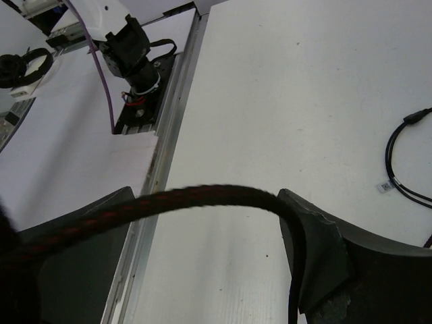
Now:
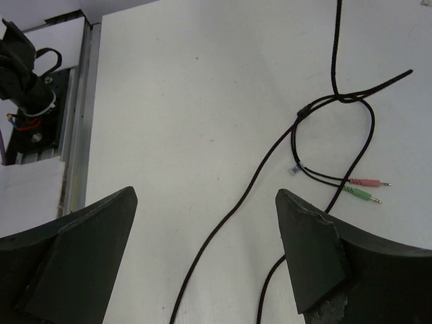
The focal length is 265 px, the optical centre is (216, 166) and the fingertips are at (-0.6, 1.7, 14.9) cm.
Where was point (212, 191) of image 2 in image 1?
[291, 182]
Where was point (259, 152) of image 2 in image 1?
[353, 148]
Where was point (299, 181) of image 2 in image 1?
[390, 199]
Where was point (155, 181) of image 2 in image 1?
[234, 165]
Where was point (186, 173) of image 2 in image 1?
[267, 160]
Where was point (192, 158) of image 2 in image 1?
[275, 146]
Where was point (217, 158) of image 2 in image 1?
[303, 149]
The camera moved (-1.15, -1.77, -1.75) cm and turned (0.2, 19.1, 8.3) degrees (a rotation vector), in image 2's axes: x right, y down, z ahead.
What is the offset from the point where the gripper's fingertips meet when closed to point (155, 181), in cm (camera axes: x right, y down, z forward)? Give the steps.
Match in image 1: (234, 165)
Lens distortion: small
With the camera's turn undone = (234, 165) rotated by (-0.2, -19.1, -8.3) degrees = (144, 170)
Shift in x = 144 − 155 = -11 px
Pixels from centre = 144 − 216 = -72 px
Depth = (focal length × move right − pixels from centre × move ahead) ÷ shift = (265 × (-1.15) − (-72) × (-1.75)) ÷ (-11) = (-304.75 − 126) ÷ (-11) = -430.75 ÷ (-11) = 39.2 cm
Right of the camera = (x − centre x) × depth ÷ focal length = (155 − 216) × 39.2 ÷ 265 = -9.0 cm
Down from the camera = (y − centre y) × depth ÷ focal length = (181 − 166) × 39.2 ÷ 265 = 2.2 cm
Offset = (right, down, depth) − fingertips = (-9.0, 2.2, 39.2) − (-0.6, 1.7, 14.9) = (-8.4, 0.5, 24.3) cm
Between the fingers? no
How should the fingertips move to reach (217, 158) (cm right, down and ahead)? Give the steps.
Match in image 1: (303, 149)
Lens distortion: small
With the camera's turn undone = (303, 149) rotated by (-0.2, -19.1, -8.3) degrees = (209, 145)
Shift in y = 145 − 158 = -13 px
Pixels from centre = 145 − 166 = -21 px
Depth = (focal length × move down − pixels from centre × move ahead) ÷ shift = (265 × (-1.77) − (-21) × (-1.75)) ÷ (-13) = (-469.05 − 36.75) ÷ (-13) = -505.8 ÷ (-13) = 38.9 cm
Right of the camera ≈ 0.2 cm
Down from the camera ≈ -1.0 cm
Offset = (right, down, depth) − fingertips = (0.2, -1.0, 38.9) − (-0.6, 1.7, 14.9) = (0.8, -2.7, 24.0) cm
Between the fingers? no
